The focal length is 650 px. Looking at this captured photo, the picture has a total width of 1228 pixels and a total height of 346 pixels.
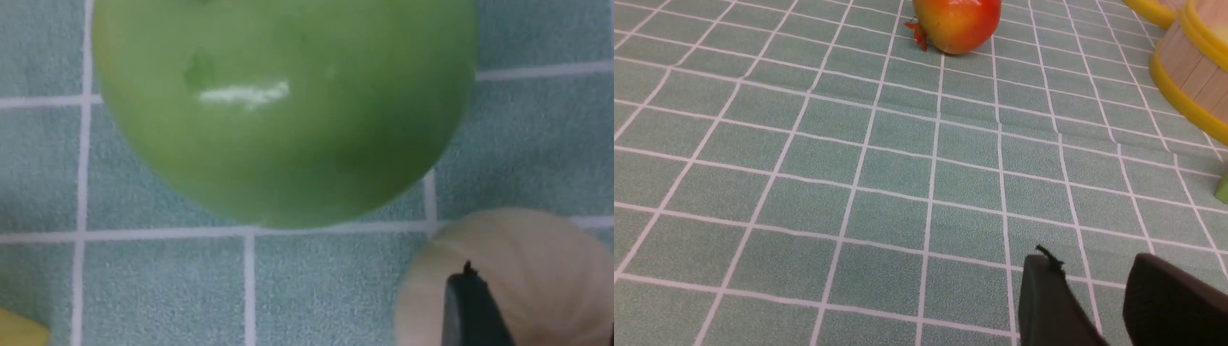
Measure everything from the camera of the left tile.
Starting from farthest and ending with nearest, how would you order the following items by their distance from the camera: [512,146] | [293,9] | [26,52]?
[26,52], [512,146], [293,9]

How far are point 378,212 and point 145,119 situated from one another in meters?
0.07

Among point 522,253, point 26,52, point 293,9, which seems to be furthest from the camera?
point 26,52

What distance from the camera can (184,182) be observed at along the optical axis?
13.3 cm

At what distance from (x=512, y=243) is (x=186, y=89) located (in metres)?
0.08

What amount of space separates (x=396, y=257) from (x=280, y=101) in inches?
2.79

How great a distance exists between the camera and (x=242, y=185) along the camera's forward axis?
0.13 m

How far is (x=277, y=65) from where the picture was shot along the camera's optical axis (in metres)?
0.12

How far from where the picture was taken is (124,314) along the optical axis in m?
0.18

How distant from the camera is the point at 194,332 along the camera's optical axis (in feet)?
0.58

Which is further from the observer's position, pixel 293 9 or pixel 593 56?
pixel 593 56

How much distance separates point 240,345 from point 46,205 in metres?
0.07

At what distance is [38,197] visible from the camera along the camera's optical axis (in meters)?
0.19

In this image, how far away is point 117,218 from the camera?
182mm

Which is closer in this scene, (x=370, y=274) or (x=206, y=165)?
(x=206, y=165)

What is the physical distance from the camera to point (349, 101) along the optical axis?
11.9 centimetres

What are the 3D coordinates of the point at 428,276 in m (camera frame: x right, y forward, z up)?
(0.026, 0.143, -0.023)

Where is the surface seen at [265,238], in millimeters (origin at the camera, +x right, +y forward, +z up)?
(-11, 176, -17)

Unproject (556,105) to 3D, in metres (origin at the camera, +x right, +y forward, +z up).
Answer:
(0.065, 0.173, 0.017)

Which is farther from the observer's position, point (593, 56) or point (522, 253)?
point (593, 56)

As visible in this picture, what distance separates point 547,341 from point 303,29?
80mm

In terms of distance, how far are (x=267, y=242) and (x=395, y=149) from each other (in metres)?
0.06

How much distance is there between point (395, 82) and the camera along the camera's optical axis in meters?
0.12
